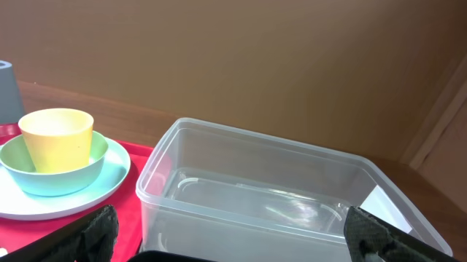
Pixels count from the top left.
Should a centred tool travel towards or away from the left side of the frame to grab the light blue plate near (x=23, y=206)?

towards

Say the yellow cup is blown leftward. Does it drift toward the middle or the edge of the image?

the edge

